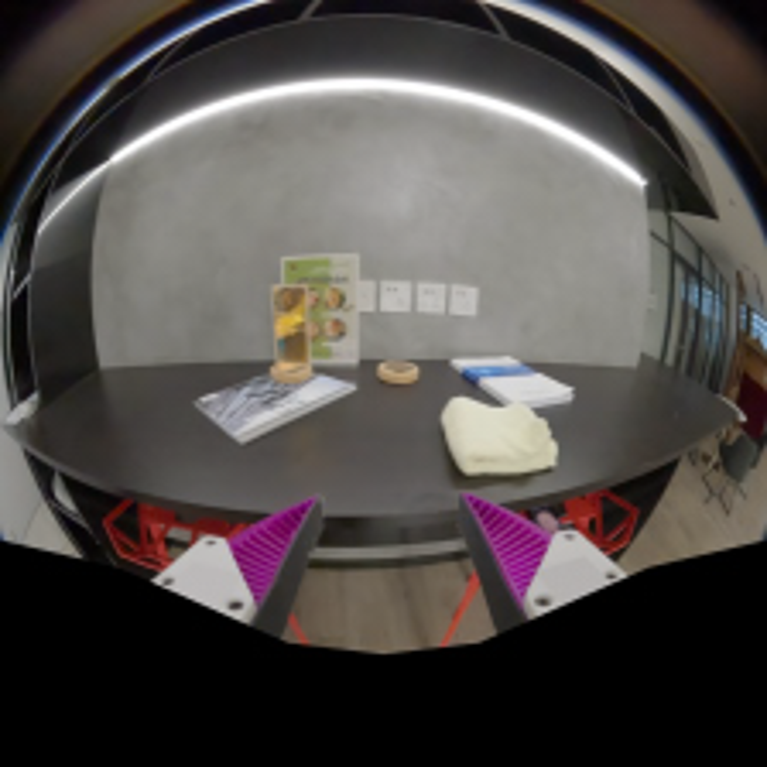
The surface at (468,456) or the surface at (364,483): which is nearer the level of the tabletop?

surface at (364,483)

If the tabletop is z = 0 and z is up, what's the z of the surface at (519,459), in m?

0.02

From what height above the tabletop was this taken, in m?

0.27

